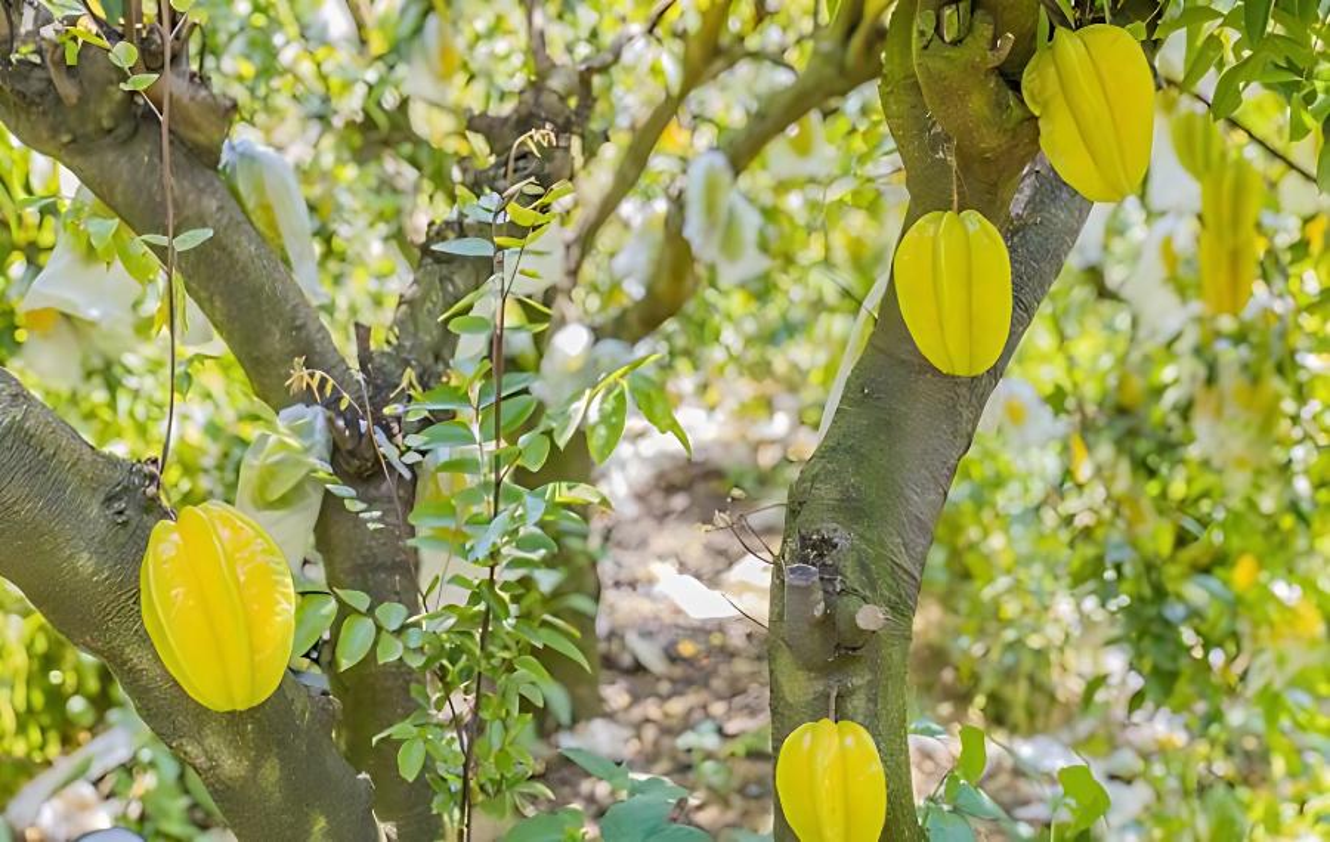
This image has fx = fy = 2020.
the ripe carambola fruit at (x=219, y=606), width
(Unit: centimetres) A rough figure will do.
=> 8 centimeters
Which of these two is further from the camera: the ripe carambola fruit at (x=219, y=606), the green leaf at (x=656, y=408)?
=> the green leaf
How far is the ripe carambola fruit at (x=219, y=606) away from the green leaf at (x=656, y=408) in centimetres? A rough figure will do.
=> 30 centimeters
